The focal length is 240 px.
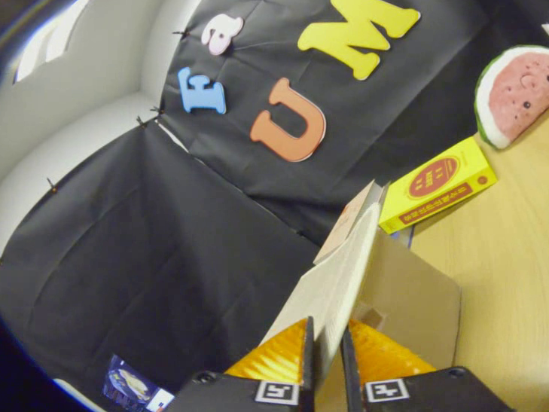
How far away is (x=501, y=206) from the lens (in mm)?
250

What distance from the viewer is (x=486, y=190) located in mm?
314

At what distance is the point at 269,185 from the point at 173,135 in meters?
0.678

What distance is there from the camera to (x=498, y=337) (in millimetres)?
123

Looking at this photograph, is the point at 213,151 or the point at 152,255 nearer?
the point at 152,255

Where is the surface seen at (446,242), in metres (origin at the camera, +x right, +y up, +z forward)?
(0.294, -0.076, 0.341)

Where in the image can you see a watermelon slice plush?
[520, 91]

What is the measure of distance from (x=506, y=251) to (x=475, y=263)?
55mm

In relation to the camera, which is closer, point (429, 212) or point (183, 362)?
point (429, 212)

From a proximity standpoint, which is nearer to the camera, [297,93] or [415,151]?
[415,151]

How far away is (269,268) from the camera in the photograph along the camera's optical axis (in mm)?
1043

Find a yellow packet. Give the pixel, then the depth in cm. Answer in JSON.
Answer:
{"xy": [437, 185], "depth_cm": 39.1}

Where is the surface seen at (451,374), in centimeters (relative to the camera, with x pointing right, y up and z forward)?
(5.9, -7.4, 4.9)

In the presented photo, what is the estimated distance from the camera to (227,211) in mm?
1122

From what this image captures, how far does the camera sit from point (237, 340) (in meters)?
0.882

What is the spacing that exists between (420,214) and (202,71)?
1099mm

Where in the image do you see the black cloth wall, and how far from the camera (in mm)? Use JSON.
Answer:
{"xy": [159, 249], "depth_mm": 970}

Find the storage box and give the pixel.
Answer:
(415, 298)

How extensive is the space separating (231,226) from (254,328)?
0.525 metres

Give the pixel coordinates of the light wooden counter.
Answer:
[543, 249]

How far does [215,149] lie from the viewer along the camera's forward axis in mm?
1127

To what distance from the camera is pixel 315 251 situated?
1115mm
